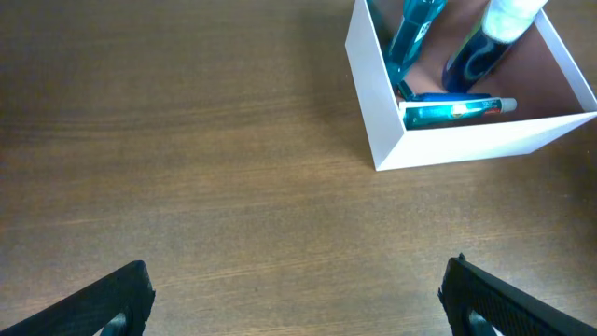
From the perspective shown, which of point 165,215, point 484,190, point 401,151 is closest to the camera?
point 401,151

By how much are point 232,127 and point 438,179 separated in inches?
9.80

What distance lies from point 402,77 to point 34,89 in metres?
0.460

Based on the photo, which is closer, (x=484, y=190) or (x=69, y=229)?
(x=69, y=229)

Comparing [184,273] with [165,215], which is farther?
[165,215]

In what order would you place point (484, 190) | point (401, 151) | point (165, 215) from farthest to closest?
point (484, 190) > point (165, 215) > point (401, 151)

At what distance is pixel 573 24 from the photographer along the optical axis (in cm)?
44.8

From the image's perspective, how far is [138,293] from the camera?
8.9 cm

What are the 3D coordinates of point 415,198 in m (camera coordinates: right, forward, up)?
(0.130, 0.338, -0.033)

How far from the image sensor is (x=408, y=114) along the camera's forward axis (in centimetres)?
36.1

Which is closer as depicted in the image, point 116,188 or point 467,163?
point 116,188

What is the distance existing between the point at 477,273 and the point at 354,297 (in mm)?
239

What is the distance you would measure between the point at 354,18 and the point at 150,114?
274 mm

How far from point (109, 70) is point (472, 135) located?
433 mm

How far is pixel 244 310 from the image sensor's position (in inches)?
11.43

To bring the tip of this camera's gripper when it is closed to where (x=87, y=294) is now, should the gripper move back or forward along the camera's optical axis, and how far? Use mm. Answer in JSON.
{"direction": "back", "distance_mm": 24}

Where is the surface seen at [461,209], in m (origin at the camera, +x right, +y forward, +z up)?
(0.180, 0.335, -0.045)

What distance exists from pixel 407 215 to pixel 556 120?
0.528 ft

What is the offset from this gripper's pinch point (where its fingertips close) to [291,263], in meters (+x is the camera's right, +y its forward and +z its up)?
(-0.007, 0.213, -0.063)

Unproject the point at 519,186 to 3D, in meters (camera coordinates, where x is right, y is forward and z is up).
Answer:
(0.254, 0.347, -0.020)

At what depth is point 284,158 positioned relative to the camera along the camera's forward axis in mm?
351

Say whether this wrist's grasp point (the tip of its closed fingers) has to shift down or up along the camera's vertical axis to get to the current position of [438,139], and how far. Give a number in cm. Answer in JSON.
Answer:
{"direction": "up", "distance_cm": 6.0}

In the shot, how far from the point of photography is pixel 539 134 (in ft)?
0.999

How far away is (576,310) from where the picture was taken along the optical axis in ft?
0.984

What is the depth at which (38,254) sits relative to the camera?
0.303 m

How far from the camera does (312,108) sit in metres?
0.377

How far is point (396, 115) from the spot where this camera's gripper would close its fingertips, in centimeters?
21.3
